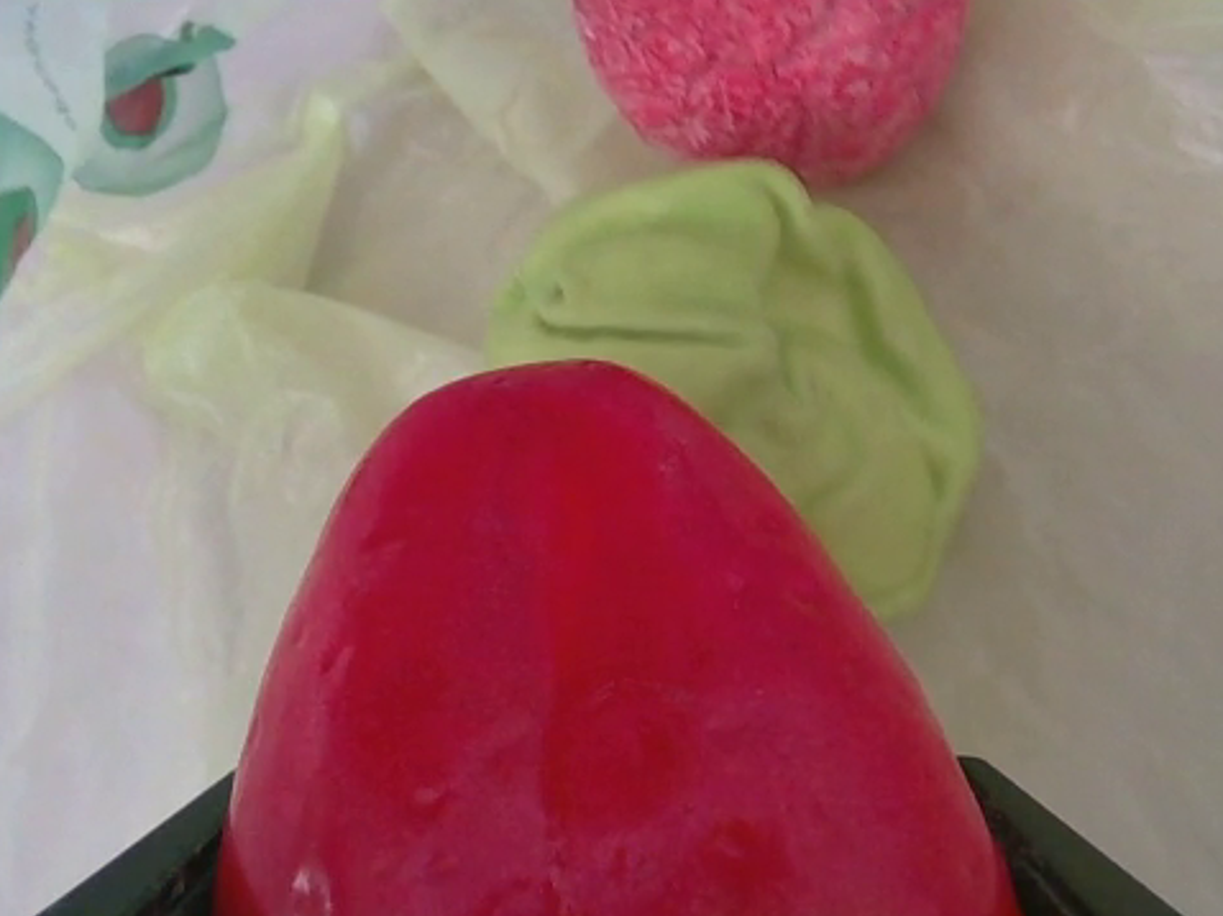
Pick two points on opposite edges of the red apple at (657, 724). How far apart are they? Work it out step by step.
Real size: about 5.5 cm
Edges: (252, 724), (937, 724)
Size in pixels = 937 - 252 = 685 px
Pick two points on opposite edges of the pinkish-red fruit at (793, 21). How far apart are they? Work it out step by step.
Real size: about 5.6 cm
Edges: (576, 21), (965, 21)
Size in pixels = 965 - 576 = 389 px
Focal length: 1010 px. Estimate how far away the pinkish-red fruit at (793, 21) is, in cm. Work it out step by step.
Depth = focal length * real size / size in pixels = 1010 * 5.6 / 389 = 14.5 cm
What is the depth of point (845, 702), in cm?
7.6
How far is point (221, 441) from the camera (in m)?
0.22
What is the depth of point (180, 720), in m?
0.21
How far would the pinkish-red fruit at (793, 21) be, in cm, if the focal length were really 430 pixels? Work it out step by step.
Depth = focal length * real size / size in pixels = 430 * 5.6 / 389 = 6.2 cm
